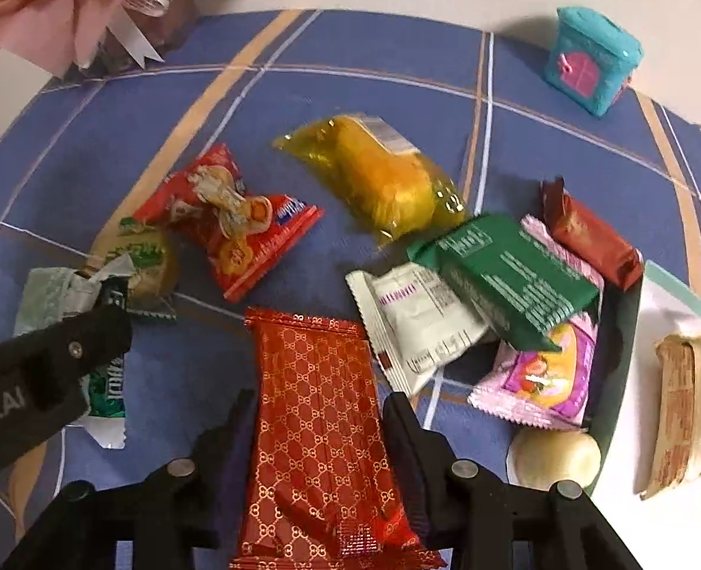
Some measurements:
How far away does the spot at pixel column 187, row 508 sit from the point where this was shot (metres)? Return JSON.

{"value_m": 0.06}

The spot at pixel column 298, row 138 to the spot at pixel column 51, row 255, how far (metres)? Return JSON.

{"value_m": 0.22}

the depth at the spot at pixel column 355, row 59 (metres)? Return JSON.

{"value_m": 0.29}

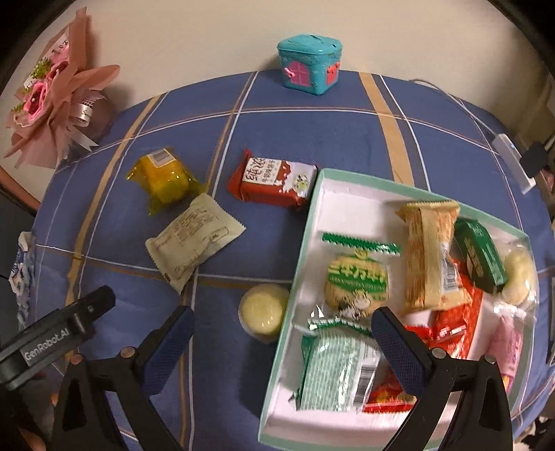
How far away does the spot at pixel column 286, row 139 sit from the point where this was shot (metres)? Return JSON.

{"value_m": 0.23}

The spot at pixel column 433, row 300 to the spot at pixel column 224, row 277, how far (metres)? Return JSON.

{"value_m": 0.17}

the depth at the spot at pixel column 224, row 277 (metres)? Return JSON.

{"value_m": 0.18}

